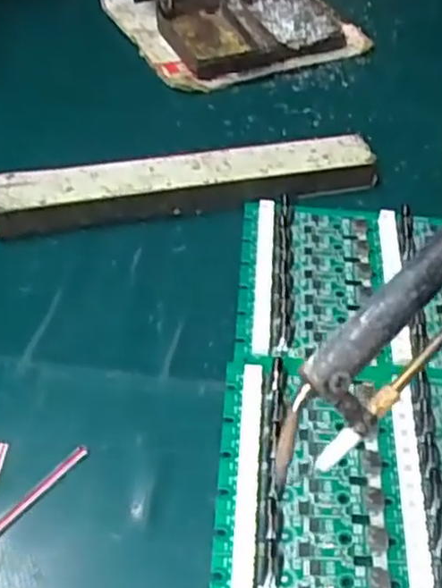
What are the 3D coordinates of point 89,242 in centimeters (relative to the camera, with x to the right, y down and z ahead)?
(-6.4, -2.5, 34.5)

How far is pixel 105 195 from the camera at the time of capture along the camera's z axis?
343 mm

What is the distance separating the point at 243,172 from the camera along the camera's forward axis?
0.359m

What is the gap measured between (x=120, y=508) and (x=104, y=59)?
30.6 cm

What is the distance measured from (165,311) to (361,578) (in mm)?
145

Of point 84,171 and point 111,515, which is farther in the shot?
point 84,171

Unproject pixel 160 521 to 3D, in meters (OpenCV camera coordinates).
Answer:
(-0.023, 0.086, 0.253)

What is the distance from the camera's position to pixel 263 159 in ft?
1.201

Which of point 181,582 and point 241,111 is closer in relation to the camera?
point 181,582

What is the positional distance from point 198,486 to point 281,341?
0.076 metres

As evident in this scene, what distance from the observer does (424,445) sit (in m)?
0.266

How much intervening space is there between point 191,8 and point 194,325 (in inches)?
10.04

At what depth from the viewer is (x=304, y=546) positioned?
0.788 feet

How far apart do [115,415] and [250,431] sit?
5.6 cm

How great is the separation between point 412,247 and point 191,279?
0.112m

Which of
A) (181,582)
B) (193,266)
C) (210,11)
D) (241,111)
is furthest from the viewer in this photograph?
(210,11)

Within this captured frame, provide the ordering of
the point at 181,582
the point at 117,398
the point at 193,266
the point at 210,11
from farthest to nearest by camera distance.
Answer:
1. the point at 210,11
2. the point at 193,266
3. the point at 117,398
4. the point at 181,582

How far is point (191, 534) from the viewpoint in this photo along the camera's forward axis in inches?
9.82

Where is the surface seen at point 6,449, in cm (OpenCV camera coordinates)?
(-8.2, 6.0, 26.5)

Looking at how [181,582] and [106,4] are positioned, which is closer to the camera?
[181,582]

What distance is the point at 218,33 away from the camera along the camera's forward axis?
0.463 metres

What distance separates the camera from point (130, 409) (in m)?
0.281

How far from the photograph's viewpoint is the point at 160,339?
0.306 m
